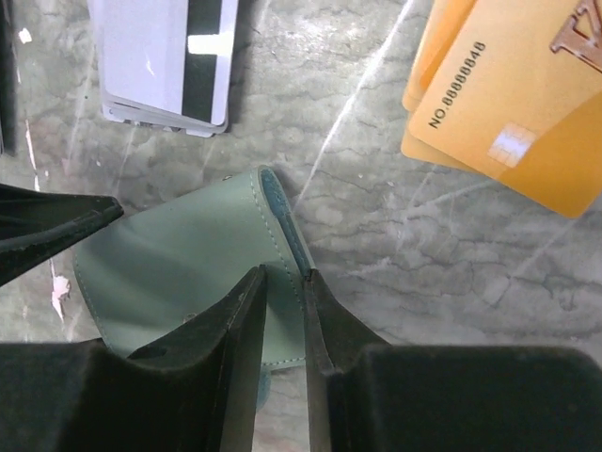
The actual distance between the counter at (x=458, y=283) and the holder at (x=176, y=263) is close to 106 millimeters.
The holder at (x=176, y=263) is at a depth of 161 millimeters.
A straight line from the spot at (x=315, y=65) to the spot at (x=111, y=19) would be 78 millimeters long.
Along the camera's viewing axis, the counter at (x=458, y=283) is 139 millimeters out.
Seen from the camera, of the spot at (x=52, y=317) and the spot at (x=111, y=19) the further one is the spot at (x=52, y=317).
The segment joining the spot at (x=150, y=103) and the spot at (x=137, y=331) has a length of 97 millimeters.
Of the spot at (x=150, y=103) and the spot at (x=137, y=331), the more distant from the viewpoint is the spot at (x=137, y=331).
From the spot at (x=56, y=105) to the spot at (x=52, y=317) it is 129 millimeters.
